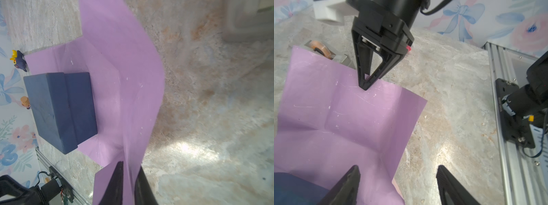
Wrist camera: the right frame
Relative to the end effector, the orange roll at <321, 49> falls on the left.
